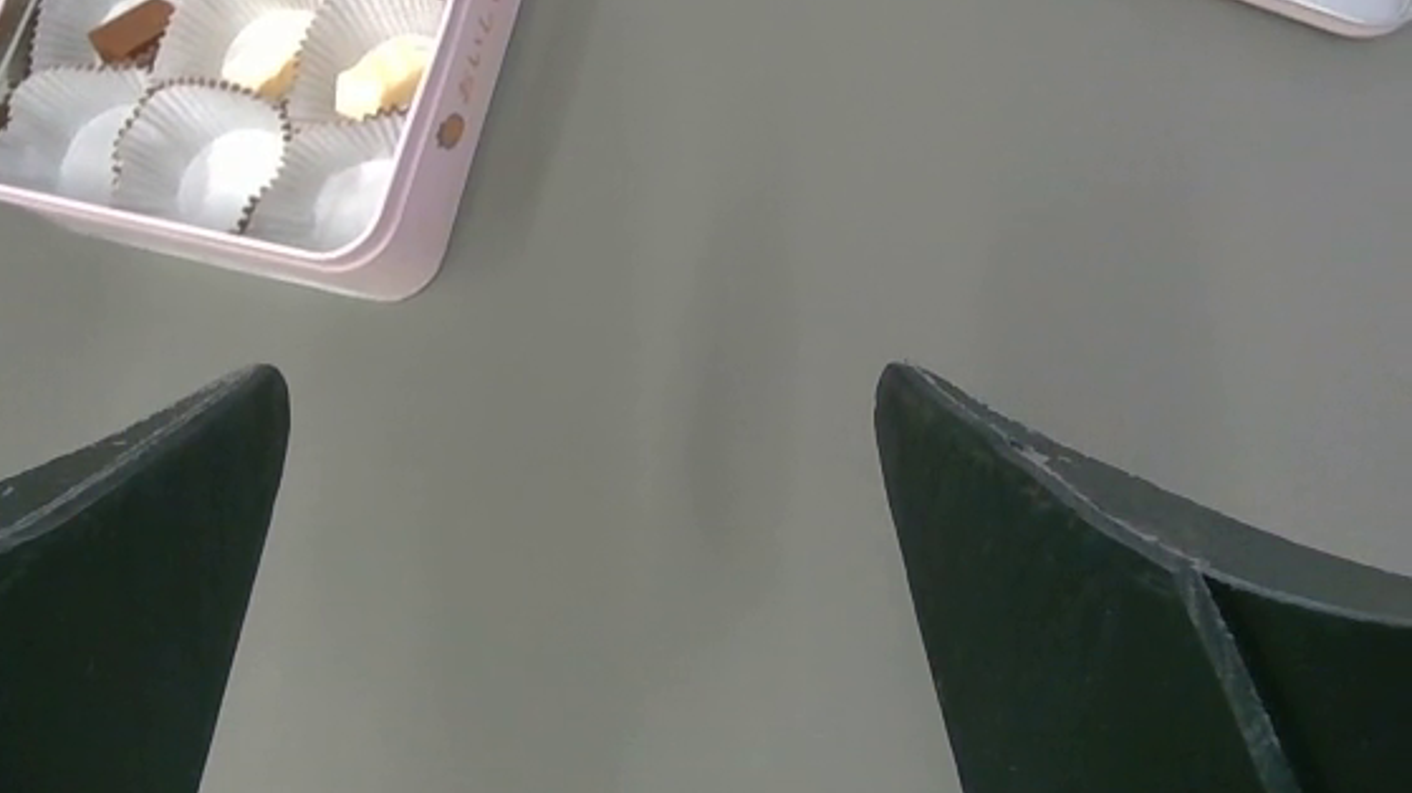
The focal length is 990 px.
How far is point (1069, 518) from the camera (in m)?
0.09
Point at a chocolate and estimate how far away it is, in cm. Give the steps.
Position in the image: (130, 34)
Endpoints: (96, 52), (174, 10)
Size in pixels = sqrt((174 - 96)^2 + (52 - 10)^2) = 89 px
Physical size ≈ 3.4 cm
Distance from the camera = focal length * physical size / size in pixels = 990 * 3.4 / 89 = 37.8 cm
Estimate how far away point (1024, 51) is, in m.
0.35
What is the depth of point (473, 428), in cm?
34.4
